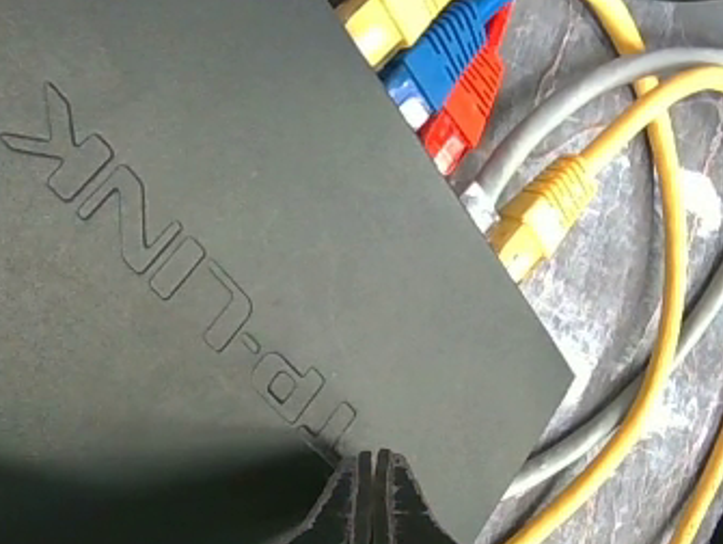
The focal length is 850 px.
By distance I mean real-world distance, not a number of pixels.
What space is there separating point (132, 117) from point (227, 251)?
0.023 m

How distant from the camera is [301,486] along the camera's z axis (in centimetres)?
13.8

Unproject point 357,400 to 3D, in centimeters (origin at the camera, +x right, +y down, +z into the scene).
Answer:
(-0.1, 2.2, 14.4)

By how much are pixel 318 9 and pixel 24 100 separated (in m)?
0.047

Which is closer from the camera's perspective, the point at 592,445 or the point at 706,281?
the point at 592,445

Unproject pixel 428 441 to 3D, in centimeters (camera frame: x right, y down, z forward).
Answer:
(1.2, 3.1, 15.3)

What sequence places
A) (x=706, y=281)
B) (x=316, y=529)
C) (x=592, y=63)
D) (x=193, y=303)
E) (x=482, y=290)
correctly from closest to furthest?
(x=316, y=529) < (x=193, y=303) < (x=482, y=290) < (x=592, y=63) < (x=706, y=281)

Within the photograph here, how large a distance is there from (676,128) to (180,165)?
0.161 m

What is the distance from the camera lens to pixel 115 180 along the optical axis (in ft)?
0.388

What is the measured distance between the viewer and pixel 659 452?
248 mm

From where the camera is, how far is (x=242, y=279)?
0.130 metres

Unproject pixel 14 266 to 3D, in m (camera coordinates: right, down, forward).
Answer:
(-0.045, -0.001, 0.111)

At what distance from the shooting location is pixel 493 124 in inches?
7.90

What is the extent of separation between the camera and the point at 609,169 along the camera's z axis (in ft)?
0.733

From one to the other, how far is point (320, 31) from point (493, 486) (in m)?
0.090

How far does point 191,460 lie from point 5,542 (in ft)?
0.092

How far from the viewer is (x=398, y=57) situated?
0.163 meters

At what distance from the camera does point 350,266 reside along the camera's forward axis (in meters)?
0.142

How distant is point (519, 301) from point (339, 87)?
5.5 centimetres

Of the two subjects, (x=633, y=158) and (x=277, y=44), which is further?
(x=633, y=158)

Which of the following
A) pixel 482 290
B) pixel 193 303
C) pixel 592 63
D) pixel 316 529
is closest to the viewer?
pixel 316 529

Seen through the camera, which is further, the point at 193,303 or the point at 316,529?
the point at 193,303

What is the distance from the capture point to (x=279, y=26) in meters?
0.131
